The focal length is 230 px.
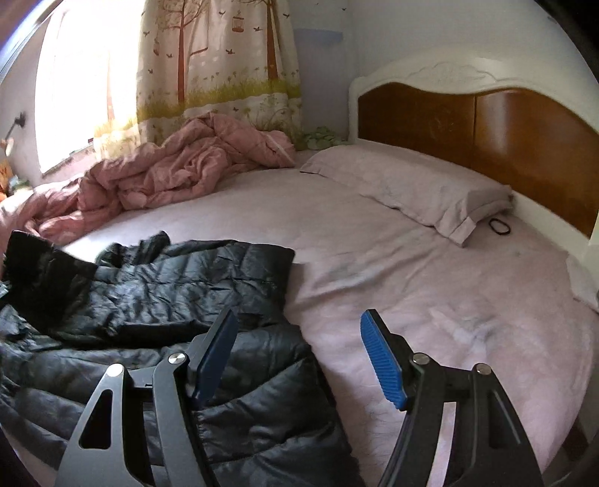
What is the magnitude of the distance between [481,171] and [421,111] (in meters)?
0.376

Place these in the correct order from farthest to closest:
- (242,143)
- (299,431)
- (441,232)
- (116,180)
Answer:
1. (242,143)
2. (116,180)
3. (441,232)
4. (299,431)

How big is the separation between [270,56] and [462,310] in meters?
1.249

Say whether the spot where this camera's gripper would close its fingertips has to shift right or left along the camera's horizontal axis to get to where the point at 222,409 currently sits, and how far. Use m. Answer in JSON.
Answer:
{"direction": "left", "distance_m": 0.052}

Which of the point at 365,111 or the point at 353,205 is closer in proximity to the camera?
the point at 353,205

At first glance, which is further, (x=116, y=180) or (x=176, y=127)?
(x=176, y=127)

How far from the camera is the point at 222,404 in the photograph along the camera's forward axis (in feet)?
0.414

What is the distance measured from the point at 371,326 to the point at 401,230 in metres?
0.359

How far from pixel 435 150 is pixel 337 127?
2.389 feet

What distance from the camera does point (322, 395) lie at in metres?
0.130

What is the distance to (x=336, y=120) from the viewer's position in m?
1.248

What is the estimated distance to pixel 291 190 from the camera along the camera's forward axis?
2.089 feet

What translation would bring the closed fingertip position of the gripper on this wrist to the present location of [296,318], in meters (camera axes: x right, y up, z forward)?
(-0.003, -0.038, 0.124)

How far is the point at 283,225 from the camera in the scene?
45.7 centimetres

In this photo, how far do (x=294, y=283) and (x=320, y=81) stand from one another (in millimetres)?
1318

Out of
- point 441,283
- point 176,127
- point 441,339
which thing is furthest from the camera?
point 176,127

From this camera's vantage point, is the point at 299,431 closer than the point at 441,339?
Yes

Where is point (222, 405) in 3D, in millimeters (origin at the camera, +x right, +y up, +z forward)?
(-51, -104, 126)

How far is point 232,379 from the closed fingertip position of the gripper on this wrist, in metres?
0.071

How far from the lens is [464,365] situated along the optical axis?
0.164 metres

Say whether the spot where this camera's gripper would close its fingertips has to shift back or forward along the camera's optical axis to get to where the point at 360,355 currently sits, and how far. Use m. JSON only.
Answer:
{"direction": "forward", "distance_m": 0.076}

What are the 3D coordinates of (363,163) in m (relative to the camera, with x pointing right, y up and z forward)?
(0.183, 0.253, 0.600)

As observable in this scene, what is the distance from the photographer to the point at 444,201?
0.382 meters

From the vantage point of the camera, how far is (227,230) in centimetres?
45.8

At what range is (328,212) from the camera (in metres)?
0.504

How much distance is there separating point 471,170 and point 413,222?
0.393 m

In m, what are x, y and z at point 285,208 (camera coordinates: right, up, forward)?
(-0.029, 0.103, 0.531)
